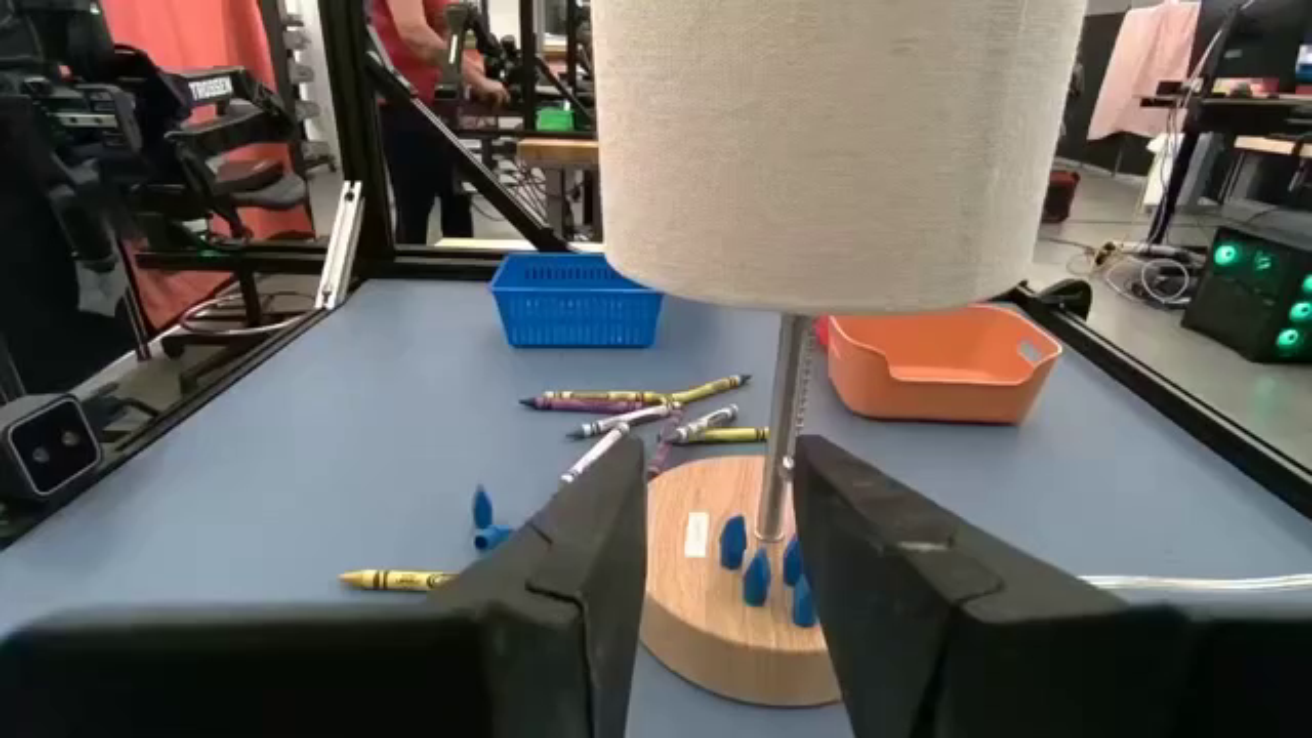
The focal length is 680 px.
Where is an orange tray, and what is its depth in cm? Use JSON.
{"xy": [927, 378], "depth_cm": 46.6}
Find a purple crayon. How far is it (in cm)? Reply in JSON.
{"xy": [566, 406], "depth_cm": 48.5}
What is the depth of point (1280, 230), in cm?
282.4
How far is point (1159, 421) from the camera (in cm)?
49.3
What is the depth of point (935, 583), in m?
0.065
